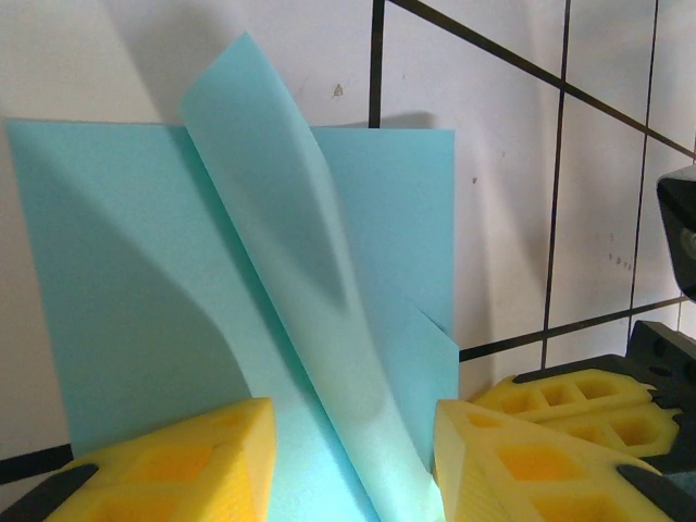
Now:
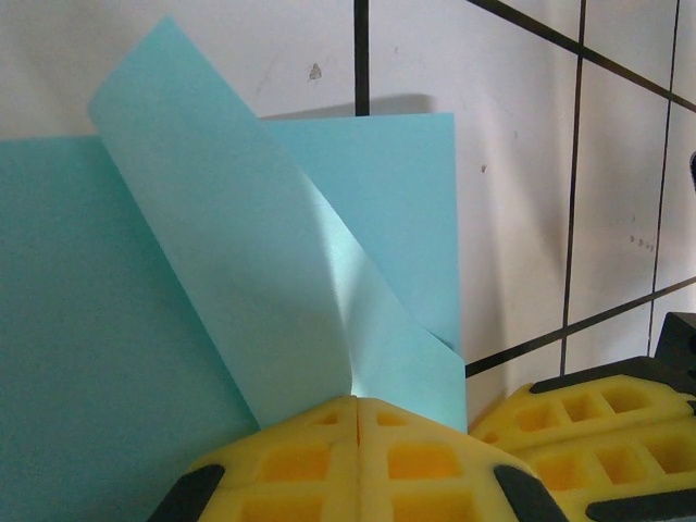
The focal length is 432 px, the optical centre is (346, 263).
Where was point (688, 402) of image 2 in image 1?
[648, 391]
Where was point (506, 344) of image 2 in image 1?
[492, 337]
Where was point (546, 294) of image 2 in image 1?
[529, 297]
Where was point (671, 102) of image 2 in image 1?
[647, 136]
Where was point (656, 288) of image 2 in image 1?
[634, 304]
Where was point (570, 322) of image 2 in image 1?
[550, 326]
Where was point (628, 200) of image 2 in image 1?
[606, 220]
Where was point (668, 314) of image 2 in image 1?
[637, 322]
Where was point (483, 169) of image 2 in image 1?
[474, 180]
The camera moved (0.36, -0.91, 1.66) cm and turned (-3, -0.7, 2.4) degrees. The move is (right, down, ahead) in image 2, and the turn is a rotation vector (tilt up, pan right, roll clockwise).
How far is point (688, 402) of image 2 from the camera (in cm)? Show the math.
Match in image 1: (648, 391)
Lens distortion: small
With the camera's turn undone = (648, 391) rotated by (3, 0.7, -2.4) degrees = (656, 355)
Disparity in y = 355 − 402 = -47 px
Pixels from centre = 355 − 263 = 92 px
Depth = (focal length × move down − pixels from centre × move ahead) / disparity = (432 × (-0.91) − 92 × 1.66) / (-47) = (-393.12 − 152.72) / (-47) = -545.84 / (-47) = 11.6 cm
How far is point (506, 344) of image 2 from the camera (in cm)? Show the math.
Match in image 1: (492, 337)
Lens distortion: small
With the camera's turn undone = (492, 337) rotated by (3, 0.7, -2.4) degrees = (499, 308)
Disparity in y = 308 − 344 = -36 px
Pixels from centre = 308 − 263 = 45 px
Depth = (focal length × move down − pixels from centre × move ahead) / disparity = (432 × (-0.91) − 45 × 1.66) / (-36) = (-393.12 − 74.7) / (-36) = -467.82 / (-36) = 13.0 cm
